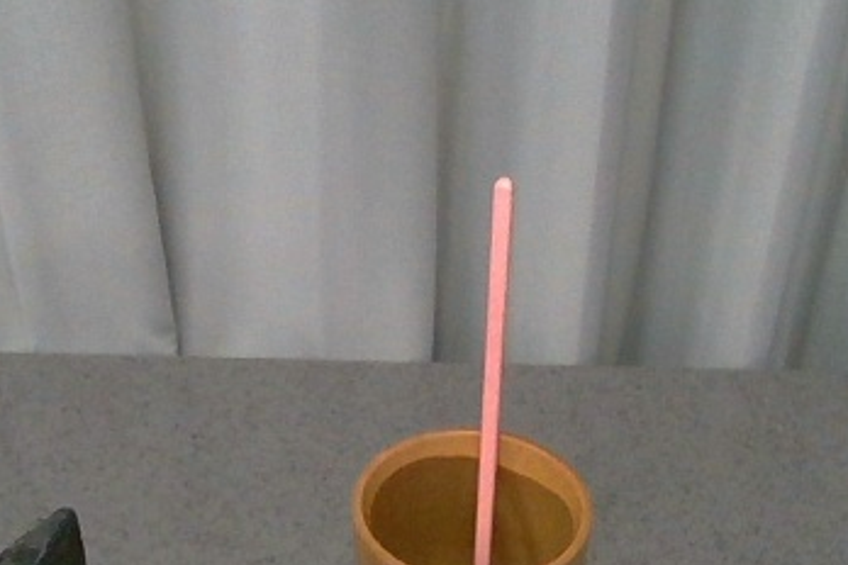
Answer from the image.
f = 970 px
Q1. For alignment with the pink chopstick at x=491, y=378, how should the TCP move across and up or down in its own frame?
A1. 31 mm to the right; 130 mm down

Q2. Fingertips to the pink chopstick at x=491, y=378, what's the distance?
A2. 262 mm

